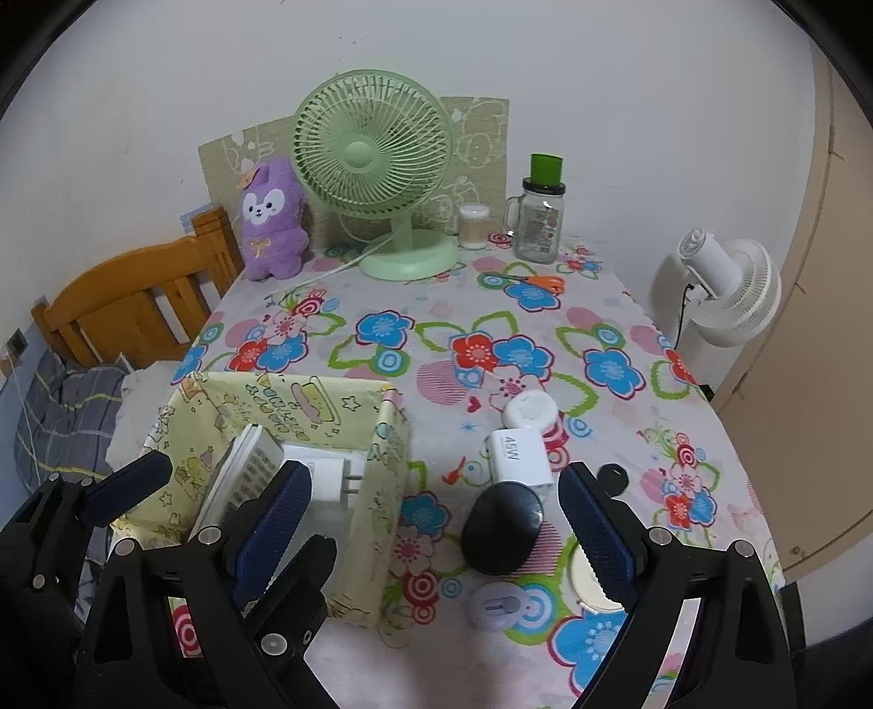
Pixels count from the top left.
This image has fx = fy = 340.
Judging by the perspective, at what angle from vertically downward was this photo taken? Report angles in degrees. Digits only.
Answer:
47
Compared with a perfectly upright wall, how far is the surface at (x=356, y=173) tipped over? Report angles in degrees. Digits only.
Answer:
13
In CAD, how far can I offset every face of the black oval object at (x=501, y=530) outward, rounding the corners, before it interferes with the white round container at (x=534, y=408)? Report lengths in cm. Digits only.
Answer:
6.9
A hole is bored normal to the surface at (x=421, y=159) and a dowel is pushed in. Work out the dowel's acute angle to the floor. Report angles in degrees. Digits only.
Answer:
9
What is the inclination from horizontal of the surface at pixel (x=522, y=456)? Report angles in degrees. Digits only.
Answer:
0
